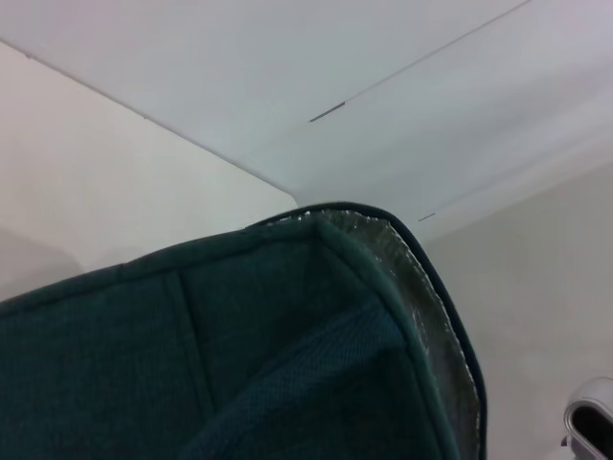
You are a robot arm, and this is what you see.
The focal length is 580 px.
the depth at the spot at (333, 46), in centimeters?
About 52.7 centimeters from the camera.
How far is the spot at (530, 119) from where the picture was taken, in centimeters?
Depth: 92.0 centimeters.
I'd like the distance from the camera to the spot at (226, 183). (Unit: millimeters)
I'd estimate 644 millimeters.
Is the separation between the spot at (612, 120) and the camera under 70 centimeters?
no
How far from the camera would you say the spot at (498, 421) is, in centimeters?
It's roughly 163.2 centimeters from the lens.
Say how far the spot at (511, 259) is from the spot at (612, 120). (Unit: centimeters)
Roughly 59.2 centimeters.
